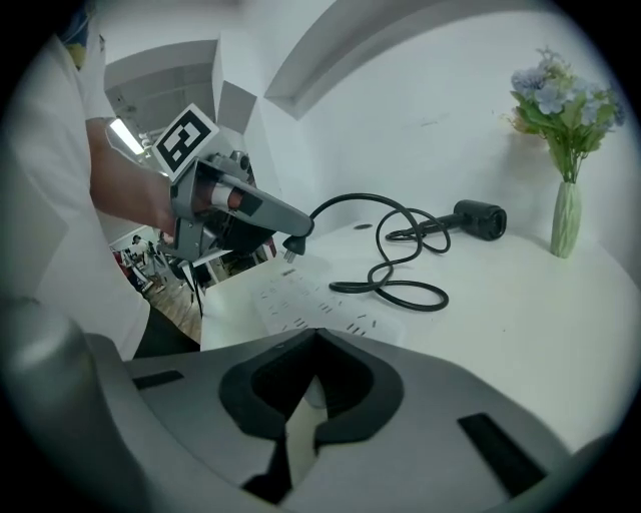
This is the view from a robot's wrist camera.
Query: Depth reading at the white power strip at 309,301 in cm? Format: JSON
Result: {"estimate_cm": 16.4}
Query: Tell me the distance between the camera and the spot at pixel 382,120. I need it in cm. Format: JSON
Result: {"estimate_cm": 38.0}
Query: Need depth of the spot at pixel 215,289 from the camera. I need it in cm. Format: JSON
Result: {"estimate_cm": 33.1}
Query: In the actual world, the spot at pixel 215,289 is how far from the white power strip at 309,301 in cm? Format: JSON
Result: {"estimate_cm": 30.5}
Query: The spot at pixel 305,315 is less than 7 cm from camera, true? Format: JSON
Result: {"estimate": false}
Query: What depth would a depth sensor at the camera report for the spot at pixel 271,116 in cm? Format: JSON
Result: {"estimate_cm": 58.8}
Query: Is the spot at pixel 238,175 nearer to the point the photo was taken from than the spot at pixel 413,201? Format: JSON
Result: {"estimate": true}
